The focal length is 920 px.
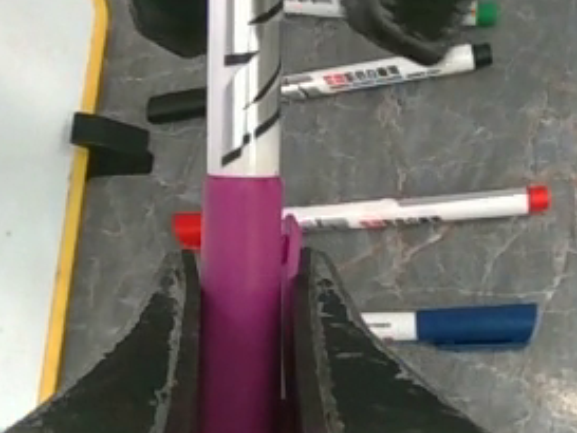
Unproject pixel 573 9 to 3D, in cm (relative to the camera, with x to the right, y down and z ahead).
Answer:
(11.6, -8.4, 36.9)

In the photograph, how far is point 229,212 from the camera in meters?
0.122

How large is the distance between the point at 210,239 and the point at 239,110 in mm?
18

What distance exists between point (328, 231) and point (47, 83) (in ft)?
0.414

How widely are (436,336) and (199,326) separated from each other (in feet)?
0.696

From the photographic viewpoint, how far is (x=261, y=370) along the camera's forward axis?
0.122 m

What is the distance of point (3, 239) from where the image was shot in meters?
0.333

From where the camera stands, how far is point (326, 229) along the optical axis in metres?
0.350

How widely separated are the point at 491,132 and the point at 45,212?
17.4 cm

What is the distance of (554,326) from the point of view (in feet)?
1.067

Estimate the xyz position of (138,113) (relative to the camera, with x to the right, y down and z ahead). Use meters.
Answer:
(-0.065, -0.045, 0.390)

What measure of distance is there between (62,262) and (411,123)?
0.478 ft

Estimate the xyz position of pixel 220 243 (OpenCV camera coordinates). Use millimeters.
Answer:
(-9, 3, 123)

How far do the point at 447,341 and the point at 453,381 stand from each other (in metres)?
0.014

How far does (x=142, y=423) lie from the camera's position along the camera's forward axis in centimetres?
8.0

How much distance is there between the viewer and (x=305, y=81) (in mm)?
372

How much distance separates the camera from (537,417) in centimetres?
31.5

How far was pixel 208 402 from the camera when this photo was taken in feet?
0.398
